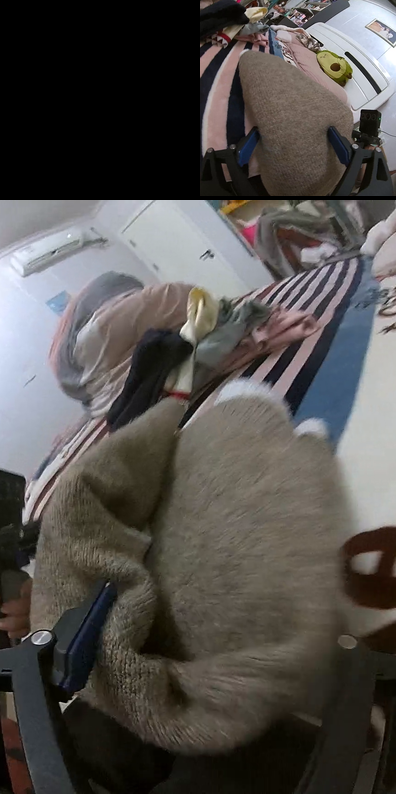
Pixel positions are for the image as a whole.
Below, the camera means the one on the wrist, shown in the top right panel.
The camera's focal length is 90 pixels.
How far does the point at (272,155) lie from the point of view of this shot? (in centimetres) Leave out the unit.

8.3

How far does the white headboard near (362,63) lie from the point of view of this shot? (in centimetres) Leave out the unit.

67.5

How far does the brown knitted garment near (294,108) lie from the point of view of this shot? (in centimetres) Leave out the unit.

11.3

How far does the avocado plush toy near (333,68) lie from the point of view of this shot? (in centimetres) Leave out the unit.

66.9

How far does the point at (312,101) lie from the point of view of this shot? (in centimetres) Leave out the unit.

13.1

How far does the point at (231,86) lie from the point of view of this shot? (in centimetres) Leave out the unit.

14.8

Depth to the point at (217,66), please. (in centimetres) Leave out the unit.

14.0

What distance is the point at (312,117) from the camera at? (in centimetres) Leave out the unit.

11.6

